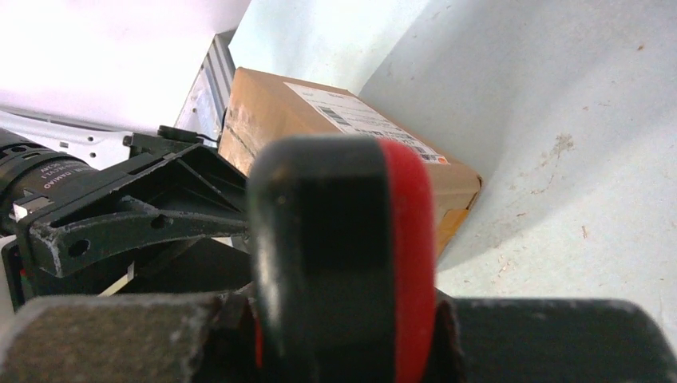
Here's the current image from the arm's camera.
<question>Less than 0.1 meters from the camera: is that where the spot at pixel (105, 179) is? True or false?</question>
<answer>False.</answer>
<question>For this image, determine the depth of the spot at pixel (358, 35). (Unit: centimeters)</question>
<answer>That's 36.5 centimeters.</answer>
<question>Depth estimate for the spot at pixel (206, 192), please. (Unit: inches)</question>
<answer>7.5 inches.</answer>
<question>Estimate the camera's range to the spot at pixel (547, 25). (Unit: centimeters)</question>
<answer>The depth is 23.0 centimeters.</answer>
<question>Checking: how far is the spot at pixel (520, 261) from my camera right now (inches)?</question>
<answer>About 9.0 inches.</answer>
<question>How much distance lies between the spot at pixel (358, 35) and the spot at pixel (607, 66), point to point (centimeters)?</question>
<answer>Close to 23.4 centimeters.</answer>
